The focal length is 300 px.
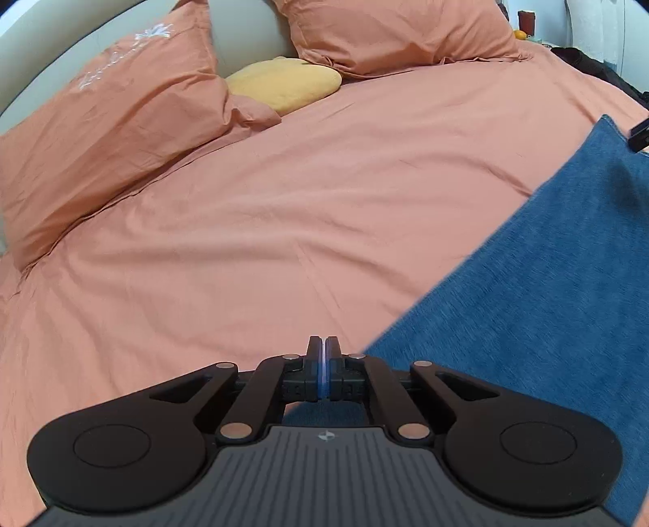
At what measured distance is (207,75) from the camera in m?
0.439

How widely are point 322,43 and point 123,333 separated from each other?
65.4 cm

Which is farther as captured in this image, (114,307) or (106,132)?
(106,132)

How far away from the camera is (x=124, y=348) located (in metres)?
0.246

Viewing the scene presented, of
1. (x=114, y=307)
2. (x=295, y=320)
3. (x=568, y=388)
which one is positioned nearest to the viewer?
(x=568, y=388)

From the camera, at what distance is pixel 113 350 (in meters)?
0.247

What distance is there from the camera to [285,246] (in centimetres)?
27.4

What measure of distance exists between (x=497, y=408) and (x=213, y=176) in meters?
0.428

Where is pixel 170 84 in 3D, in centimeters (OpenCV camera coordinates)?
(-27.8, -33.5, 41.0)

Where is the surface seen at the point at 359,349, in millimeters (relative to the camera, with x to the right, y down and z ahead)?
(24, 55, 202)

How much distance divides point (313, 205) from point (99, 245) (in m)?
0.353

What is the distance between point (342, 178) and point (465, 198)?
0.134m

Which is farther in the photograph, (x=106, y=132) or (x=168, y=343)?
(x=106, y=132)

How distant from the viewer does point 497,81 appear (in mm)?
448

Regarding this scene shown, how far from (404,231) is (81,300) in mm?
415

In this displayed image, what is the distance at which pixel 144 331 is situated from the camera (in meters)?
0.254

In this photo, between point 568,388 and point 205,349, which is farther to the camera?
point 205,349

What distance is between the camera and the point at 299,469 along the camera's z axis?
0.048 m

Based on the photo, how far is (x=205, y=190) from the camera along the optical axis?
379mm

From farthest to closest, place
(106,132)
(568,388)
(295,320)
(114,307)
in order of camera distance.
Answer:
1. (106,132)
2. (114,307)
3. (295,320)
4. (568,388)

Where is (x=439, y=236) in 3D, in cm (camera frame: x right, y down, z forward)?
(9.8, -2.9, 24.5)

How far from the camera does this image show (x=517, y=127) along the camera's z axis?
1.078 ft

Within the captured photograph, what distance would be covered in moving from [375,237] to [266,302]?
10.8 centimetres
